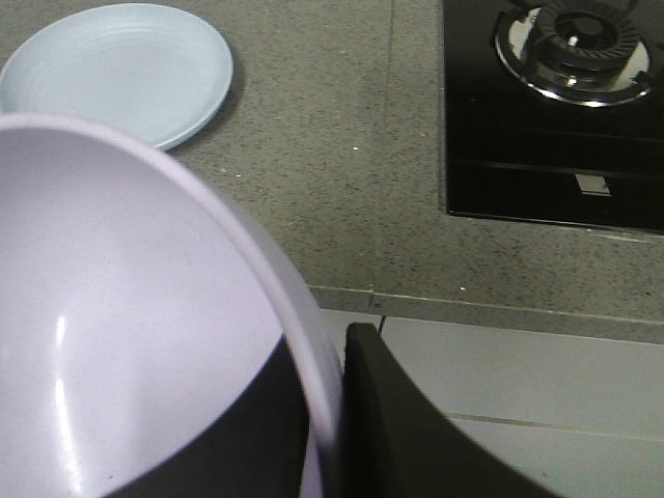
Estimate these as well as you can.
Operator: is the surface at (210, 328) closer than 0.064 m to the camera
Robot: No.
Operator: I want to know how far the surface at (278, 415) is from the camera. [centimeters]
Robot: 7.8 cm.
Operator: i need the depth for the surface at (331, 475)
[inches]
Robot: 3.6 in.
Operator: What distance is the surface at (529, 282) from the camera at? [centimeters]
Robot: 43.8 cm.
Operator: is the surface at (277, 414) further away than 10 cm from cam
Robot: No.
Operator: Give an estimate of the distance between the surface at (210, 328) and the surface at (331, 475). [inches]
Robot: 3.0 in.
